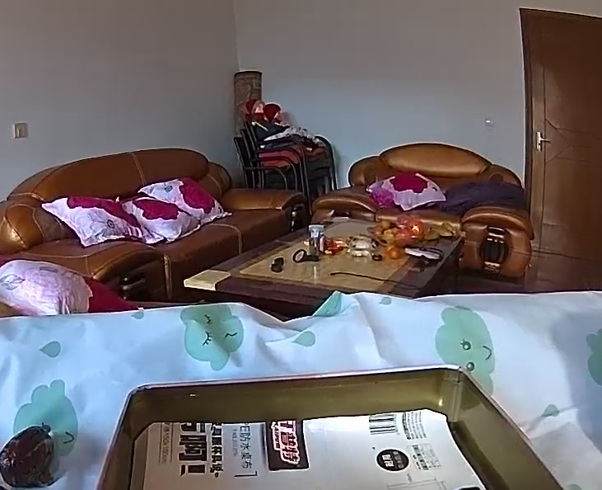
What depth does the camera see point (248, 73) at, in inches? 185.9
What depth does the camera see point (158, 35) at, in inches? 145.4
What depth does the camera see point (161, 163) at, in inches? 133.5
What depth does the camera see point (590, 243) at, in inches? 157.2
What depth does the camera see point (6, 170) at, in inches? 98.6
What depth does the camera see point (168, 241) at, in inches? 102.5
